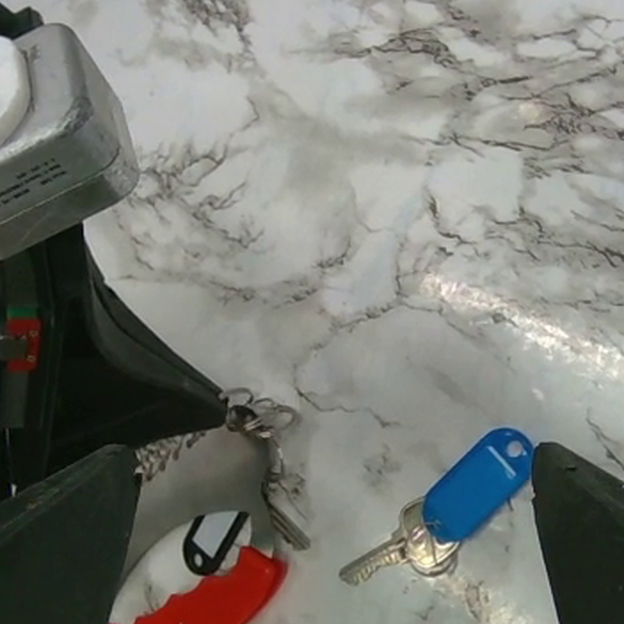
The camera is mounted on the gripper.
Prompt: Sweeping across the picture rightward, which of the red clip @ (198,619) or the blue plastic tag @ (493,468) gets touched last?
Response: the blue plastic tag

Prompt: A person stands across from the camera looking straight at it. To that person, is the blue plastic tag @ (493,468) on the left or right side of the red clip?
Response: left

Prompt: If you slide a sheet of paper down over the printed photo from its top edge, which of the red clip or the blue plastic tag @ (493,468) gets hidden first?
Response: the blue plastic tag

